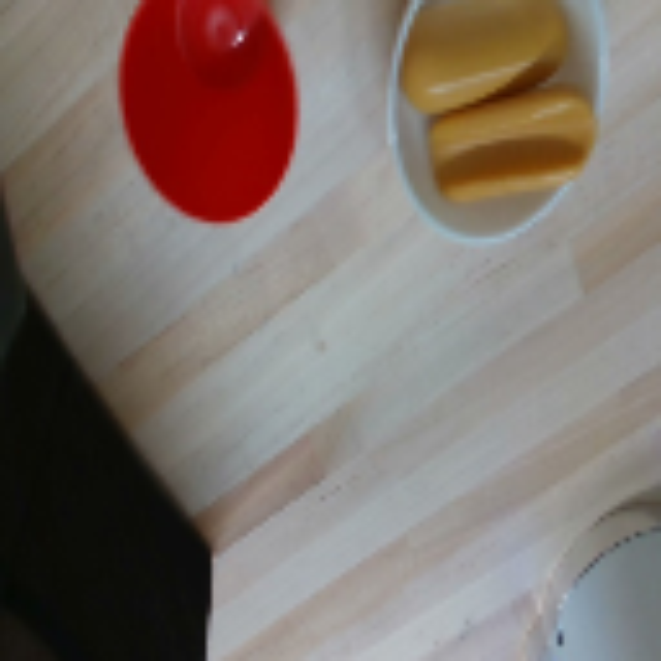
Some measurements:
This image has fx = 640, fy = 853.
1. From the camera, how far is the surface at x=400, y=312?
The camera is 422 mm from the surface at x=400, y=312.
2. So which is further, the surface at x=415, y=296 or the surface at x=374, y=611?
the surface at x=374, y=611
3. Can you estimate how far the surface at x=90, y=245 is from the surface at x=400, y=312?
~195 mm
4. Camera distance of the surface at x=178, y=214?
380 mm.
5. For the log: distance between the surface at x=178, y=214 and the surface at x=374, y=611?
Somewhere around 301 mm.
6. Depth reading at the surface at x=389, y=312?
421 mm, roughly.
7. Find the depth of the surface at x=90, y=245.
Looks like 382 mm.
